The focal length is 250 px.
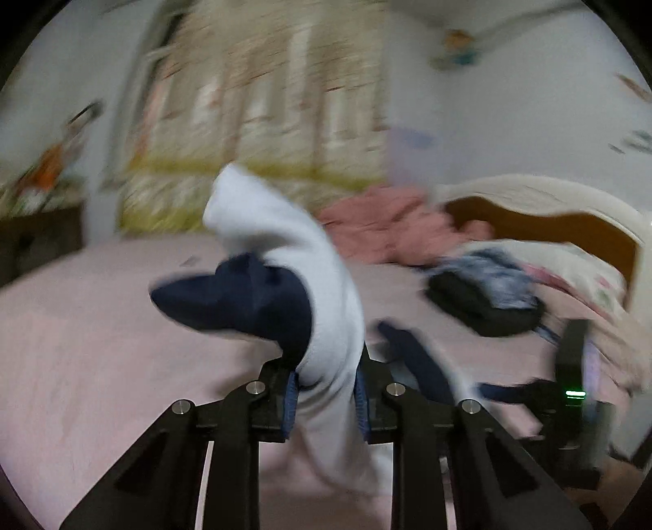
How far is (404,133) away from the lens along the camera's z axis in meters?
1.402

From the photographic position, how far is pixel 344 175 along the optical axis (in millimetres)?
1370

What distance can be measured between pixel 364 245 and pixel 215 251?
2.119 feet

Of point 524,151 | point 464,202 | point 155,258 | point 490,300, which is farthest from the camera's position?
point 464,202

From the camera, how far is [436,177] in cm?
152.6

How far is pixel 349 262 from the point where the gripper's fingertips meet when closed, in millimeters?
871

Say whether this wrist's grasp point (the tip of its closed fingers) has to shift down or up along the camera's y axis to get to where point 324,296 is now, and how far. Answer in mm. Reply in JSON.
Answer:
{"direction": "up", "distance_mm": 26}

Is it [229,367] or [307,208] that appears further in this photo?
[307,208]

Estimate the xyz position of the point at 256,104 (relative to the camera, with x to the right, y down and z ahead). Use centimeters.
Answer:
(-39.1, -95.0, 112.7)

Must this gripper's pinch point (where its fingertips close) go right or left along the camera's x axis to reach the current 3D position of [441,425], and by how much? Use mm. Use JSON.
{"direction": "right", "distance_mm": 39}

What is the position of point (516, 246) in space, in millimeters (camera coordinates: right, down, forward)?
(576, -84, 591)

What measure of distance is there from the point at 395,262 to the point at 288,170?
719 mm

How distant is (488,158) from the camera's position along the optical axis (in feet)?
3.652

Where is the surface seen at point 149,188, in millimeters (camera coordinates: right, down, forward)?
(-933, -454, 1024)

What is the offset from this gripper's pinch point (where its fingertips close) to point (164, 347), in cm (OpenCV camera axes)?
(-24.9, 7.7, 18.6)

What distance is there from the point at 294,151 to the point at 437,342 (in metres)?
1.141

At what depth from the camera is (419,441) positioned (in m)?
0.058

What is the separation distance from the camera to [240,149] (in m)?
1.196

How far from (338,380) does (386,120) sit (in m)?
1.660

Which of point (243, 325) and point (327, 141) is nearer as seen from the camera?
point (243, 325)

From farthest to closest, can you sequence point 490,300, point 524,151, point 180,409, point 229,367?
point 524,151, point 490,300, point 229,367, point 180,409

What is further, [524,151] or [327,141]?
[327,141]

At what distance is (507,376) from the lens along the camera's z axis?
318 mm

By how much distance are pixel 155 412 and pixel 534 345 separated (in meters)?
0.701

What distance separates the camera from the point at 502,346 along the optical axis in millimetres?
421

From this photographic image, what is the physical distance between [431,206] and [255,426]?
1.773 meters

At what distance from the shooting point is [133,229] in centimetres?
103.3
